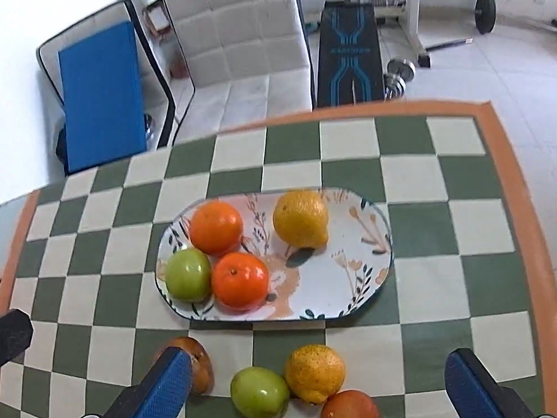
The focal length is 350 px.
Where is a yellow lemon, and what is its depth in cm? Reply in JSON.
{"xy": [314, 370], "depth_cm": 29.9}
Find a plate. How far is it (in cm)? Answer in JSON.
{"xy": [330, 281], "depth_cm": 37.7}
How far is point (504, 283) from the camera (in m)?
0.359
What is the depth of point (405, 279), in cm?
37.7
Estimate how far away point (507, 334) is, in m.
0.336
